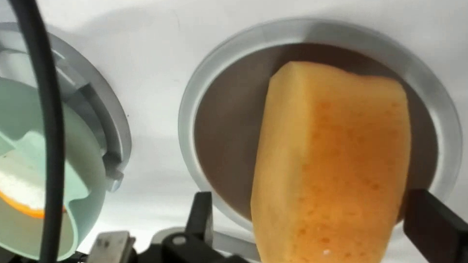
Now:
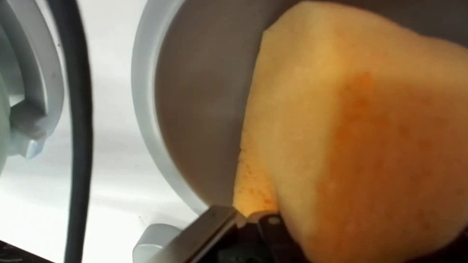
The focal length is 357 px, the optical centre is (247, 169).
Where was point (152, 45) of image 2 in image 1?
[193, 112]
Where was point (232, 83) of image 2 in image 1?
[249, 130]
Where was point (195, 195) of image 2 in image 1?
[233, 210]
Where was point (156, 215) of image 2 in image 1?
hidden
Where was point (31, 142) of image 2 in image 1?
[115, 182]
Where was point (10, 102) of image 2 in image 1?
[101, 154]
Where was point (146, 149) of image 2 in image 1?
[191, 178]
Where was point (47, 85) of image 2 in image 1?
[122, 142]
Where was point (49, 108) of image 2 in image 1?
[123, 156]
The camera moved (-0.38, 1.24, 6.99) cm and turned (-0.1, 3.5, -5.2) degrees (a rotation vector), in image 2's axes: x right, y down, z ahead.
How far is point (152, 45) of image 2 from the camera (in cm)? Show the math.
Same point in image 1: (193, 112)
Lens distortion: small
Corrected for the turn = (193, 112) rotated by (0.1, -3.5, 5.2) degrees = (176, 105)
Disparity in y = 105 - 45 = 60 px
Pixels from centre = 105 - 169 = -64 px
Depth = (focal length * move down - pixels from centre * move ahead) / disparity = (357 * 1.24 - (-64) * 6.99) / 60 = (442.68 - (-447.36)) / 60 = 890.04 / 60 = 14.8 cm
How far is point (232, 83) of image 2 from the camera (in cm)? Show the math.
Same point in image 1: (249, 130)
Lens distortion: small
Corrected for the turn = (249, 130) rotated by (0.1, -3.5, 5.2) degrees = (231, 129)
Disparity in y = 129 - 83 = 46 px
Pixels from centre = 129 - 169 = -40 px
Depth = (focal length * move down - pixels from centre * move ahead) / disparity = (357 * 1.24 - (-40) * 6.99) / 46 = (442.68 - (-279.6)) / 46 = 722.28 / 46 = 15.7 cm
